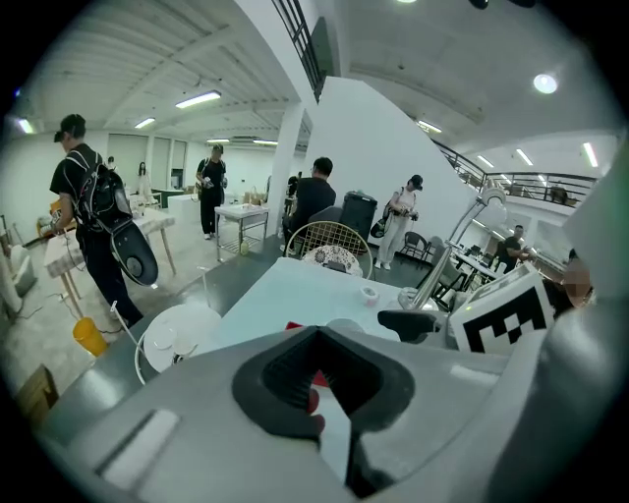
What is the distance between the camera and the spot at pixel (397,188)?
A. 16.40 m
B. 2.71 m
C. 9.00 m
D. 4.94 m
B

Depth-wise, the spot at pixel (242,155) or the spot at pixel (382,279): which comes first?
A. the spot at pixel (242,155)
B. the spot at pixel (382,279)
B

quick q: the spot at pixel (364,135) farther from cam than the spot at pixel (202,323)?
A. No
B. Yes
B

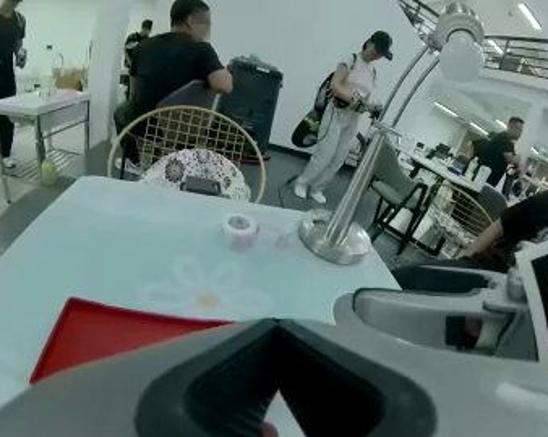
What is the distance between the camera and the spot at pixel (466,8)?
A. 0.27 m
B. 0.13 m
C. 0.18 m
C

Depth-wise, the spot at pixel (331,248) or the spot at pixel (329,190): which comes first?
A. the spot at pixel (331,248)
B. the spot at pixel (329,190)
A

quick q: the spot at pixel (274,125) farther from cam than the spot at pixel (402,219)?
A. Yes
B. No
A

